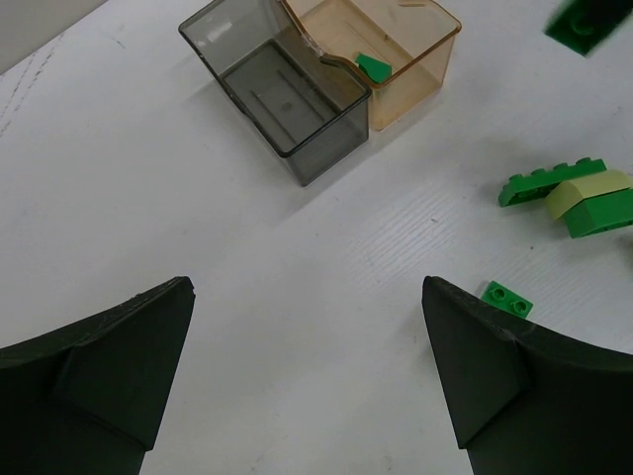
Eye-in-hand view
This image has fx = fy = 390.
Q: Estimate the camera's range to the spot at (432, 187). Reply in plain English.
A: The image puts the spot at (432, 187) at a depth of 30.9 cm.
Q: Camera-to-spot at (529, 178) range? Reply in plain English.
A: Seen from the camera, the spot at (529, 178) lies at a depth of 26.9 cm.
Q: Estimate the distance between the camera and the spot at (344, 281). Reply in plain English.
A: In camera coordinates, the spot at (344, 281) has a depth of 30.0 cm.
Q: Is it more than 20 cm from the camera to the spot at (217, 43)? Answer yes or no.
A: Yes
